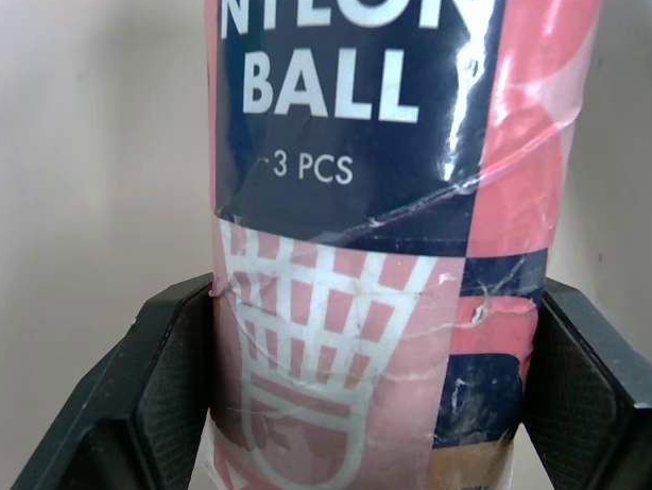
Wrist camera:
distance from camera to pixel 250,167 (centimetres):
6.4
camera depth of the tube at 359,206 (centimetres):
5.9
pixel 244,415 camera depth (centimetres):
7.1
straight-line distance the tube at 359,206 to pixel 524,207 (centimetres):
2.4
